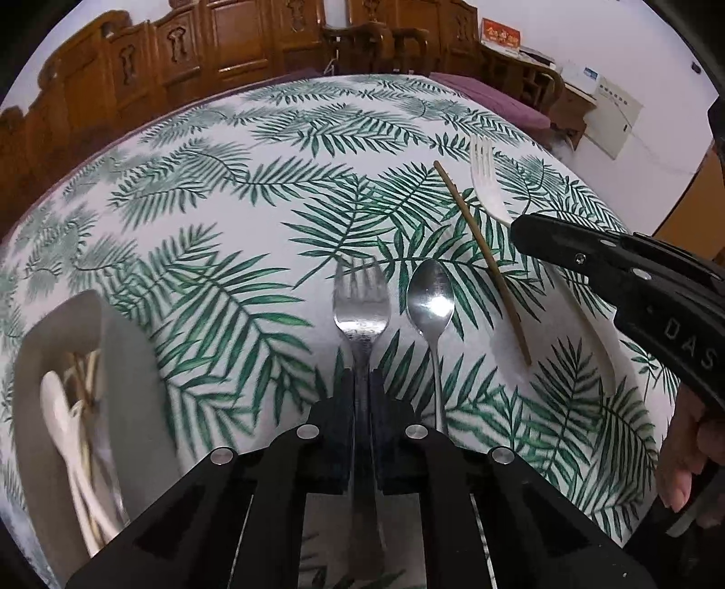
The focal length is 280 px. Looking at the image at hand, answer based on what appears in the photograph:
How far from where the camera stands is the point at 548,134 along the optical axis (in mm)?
777

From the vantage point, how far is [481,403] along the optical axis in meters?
0.137

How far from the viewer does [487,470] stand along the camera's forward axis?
64 mm

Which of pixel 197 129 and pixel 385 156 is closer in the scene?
pixel 385 156

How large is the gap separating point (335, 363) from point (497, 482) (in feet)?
0.341

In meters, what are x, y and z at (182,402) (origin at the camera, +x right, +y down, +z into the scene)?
(-0.101, 0.053, 0.127)

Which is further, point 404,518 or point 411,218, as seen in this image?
point 411,218

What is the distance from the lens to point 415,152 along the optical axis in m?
0.260

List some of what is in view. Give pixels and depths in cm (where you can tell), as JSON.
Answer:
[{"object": "metal spoon", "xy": [431, 301], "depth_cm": 15.9}, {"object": "brown chopstick", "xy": [495, 272], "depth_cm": 17.9}, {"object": "grey utensil holder", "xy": [127, 362], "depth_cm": 10.3}, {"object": "metal fork", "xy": [361, 303], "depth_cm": 14.2}, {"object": "white fork", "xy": [487, 185], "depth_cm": 12.2}, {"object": "white spoon", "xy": [59, 407]}]

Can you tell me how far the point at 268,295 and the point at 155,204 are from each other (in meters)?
0.189

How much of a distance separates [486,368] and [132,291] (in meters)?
0.254

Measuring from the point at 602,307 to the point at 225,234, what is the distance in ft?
1.042

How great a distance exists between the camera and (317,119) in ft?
0.978

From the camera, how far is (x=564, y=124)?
94.6 cm

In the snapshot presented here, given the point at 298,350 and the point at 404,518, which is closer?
the point at 404,518

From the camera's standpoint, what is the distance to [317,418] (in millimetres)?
92

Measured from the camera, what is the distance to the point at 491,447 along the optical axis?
0.125 m

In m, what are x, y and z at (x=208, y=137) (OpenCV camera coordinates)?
(-0.209, -0.233, 0.284)
